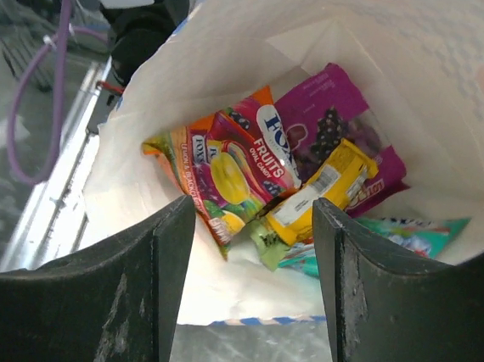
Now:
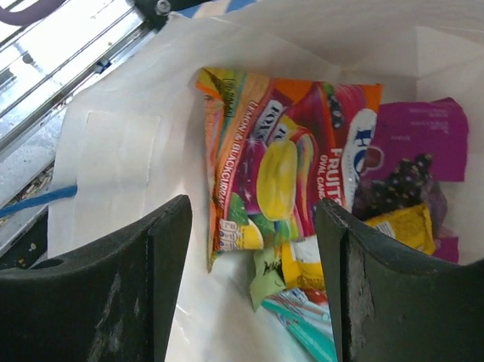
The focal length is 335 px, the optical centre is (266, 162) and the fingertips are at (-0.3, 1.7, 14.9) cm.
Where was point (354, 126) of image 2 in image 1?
[261, 121]
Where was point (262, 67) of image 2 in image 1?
[181, 122]
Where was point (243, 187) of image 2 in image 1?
[209, 194]
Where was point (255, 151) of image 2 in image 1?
[203, 170]
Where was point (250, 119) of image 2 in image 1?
[187, 154]
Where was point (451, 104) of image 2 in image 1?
[329, 67]
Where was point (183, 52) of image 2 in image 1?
[124, 140]
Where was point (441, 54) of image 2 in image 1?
[300, 43]
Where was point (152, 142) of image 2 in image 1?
[141, 198]
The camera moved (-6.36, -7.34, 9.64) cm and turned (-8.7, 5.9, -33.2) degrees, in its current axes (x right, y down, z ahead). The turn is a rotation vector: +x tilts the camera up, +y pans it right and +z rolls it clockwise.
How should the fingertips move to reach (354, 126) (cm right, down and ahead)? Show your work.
Match in image 1: (261, 121)
Lens distortion: small
With the camera's turn undone = (261, 121) rotated by (8.7, -5.9, 33.2) degrees = (266, 65)
Parallax in x = 266 − 354 = -88 px
Pixels from centre = 266 − 266 = 0 px
Depth = (focal length × move right − pixels from centre × move ahead) / parallax = (335 × (-6.36) − 0 × 9.64) / (-88) = (-2130.6 − 0) / (-88) = -2130.6 / (-88) = 24.2 cm
Right of the camera = (x − centre x) × depth / focal length = (354 − 266) × 24.2 / 335 = 6.4 cm
Down from the camera = (y − centre y) × depth / focal length = (126 − 162) × 24.2 / 335 = -2.6 cm
Offset = (right, down, depth) − fingertips = (6.4, -2.6, 24.2) − (-0.3, 1.7, 14.9) = (6.7, -4.3, 9.3) cm
Would the fingertips close on that exact spot? no
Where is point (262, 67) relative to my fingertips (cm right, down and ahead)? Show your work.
Match in image 1: (181, 122)
Lens distortion: small
With the camera's turn undone = (181, 122) rotated by (8.7, -5.9, 33.2) degrees = (195, 16)
Parallax in x = 195 − 262 = -67 px
Pixels from centre = 195 − 266 = -71 px
Depth = (focal length × move right − pixels from centre × move ahead) / parallax = (335 × (-6.36) − (-71) × 9.64) / (-67) = (-2130.6 − (-684.44)) / (-67) = -1446.16 / (-67) = 21.6 cm
Right of the camera = (x − centre x) × depth / focal length = (262 − 266) × 21.6 / 335 = -0.3 cm
Down from the camera = (y − centre y) × depth / focal length = (67 − 162) × 21.6 / 335 = -6.1 cm
Offset = (right, down, depth) − fingertips = (-0.3, -6.1, 21.6) − (-0.3, 1.7, 14.9) = (0.0, -7.8, 6.7) cm
Would the fingertips close on that exact spot? no
